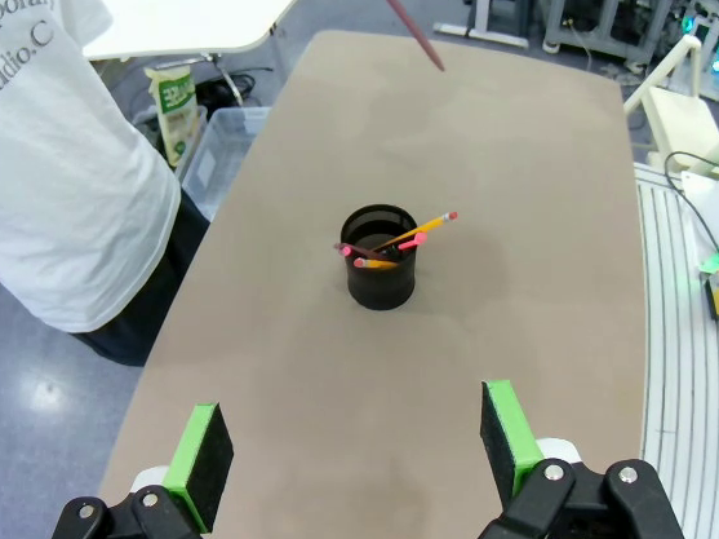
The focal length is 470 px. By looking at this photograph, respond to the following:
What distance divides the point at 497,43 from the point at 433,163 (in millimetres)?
2081

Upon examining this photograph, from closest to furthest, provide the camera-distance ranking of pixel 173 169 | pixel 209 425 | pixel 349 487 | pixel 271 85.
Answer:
pixel 209 425 < pixel 349 487 < pixel 173 169 < pixel 271 85

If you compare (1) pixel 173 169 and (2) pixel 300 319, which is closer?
(2) pixel 300 319

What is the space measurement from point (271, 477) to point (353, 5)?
284.0cm

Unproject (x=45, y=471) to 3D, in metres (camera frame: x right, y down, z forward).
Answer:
(-1.145, 0.737, 1.332)

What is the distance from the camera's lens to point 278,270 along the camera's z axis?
59.2 centimetres

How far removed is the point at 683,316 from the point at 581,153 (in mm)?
329

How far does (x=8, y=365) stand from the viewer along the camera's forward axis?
153.9 centimetres

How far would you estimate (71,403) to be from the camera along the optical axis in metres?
1.456

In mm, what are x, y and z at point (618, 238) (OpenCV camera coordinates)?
(363, -44, 587)

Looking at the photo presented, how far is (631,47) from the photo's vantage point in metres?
2.011

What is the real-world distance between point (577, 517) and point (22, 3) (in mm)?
649

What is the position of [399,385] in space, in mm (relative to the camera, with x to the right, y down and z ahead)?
(45, 129, 511)

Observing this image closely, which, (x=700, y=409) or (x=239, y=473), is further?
(x=700, y=409)

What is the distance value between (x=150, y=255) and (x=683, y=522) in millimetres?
946

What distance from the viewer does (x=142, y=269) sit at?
0.716 meters

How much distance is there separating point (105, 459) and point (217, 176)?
1.211 meters

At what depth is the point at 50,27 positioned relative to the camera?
1.451 ft

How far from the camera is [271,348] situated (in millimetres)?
540

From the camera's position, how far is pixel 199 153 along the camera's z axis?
1.829 m

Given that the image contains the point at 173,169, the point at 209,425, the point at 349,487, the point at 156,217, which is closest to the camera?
the point at 209,425

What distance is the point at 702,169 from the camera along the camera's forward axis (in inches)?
33.08

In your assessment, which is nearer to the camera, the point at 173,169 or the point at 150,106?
the point at 173,169
